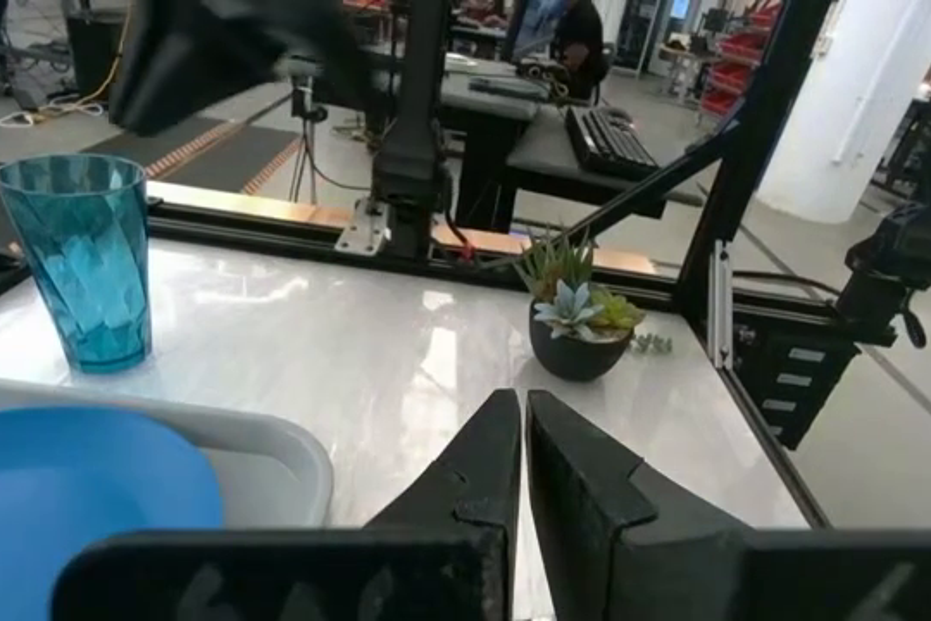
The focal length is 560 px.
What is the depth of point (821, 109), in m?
3.584
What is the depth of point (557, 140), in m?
1.192
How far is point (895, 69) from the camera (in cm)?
336.9
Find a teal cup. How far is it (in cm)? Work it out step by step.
Position in the image: (80, 259)
Edges: (69, 153), (77, 369)
Apparent size = √((77 - 69)² + (369 - 153)²) = 216 px
Actual size ≈ 17.2 cm
Distance = focal length · actual size / apparent size = 560 · 17.2 / 216 = 44.6 cm
